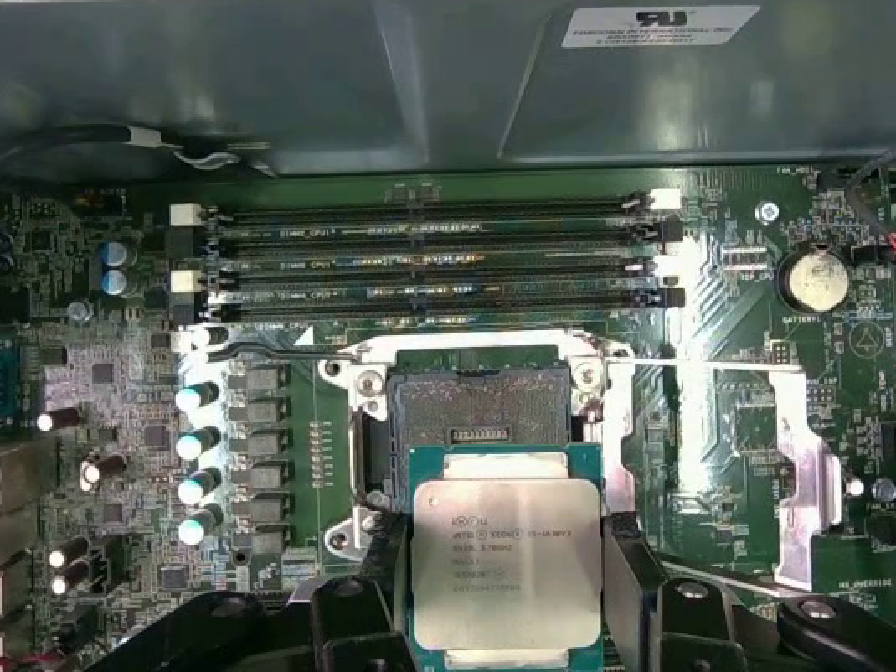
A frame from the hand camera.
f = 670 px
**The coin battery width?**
Around 0.023m, I'd say.

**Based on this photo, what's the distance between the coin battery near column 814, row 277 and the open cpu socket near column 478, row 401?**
Close to 0.117m.

